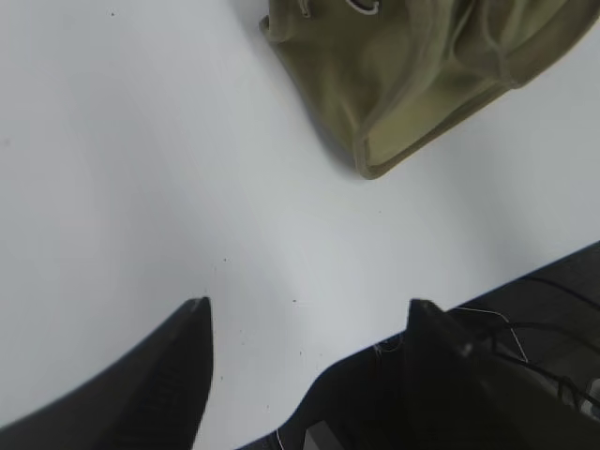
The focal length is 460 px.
Q1. Is the surface at <102, 134> nearer to the camera than the surface at <414, 355>, or the other way round?
A1. The closer one is the surface at <414, 355>.

Q2. I'd like the distance from the camera to the surface at <481, 125>. Answer in centimeters.
A2. The surface at <481, 125> sits about 33.2 cm away.

Q3. Depth reading at the surface at <166, 215>, in centimeters?
A3. The depth is 30.9 cm.

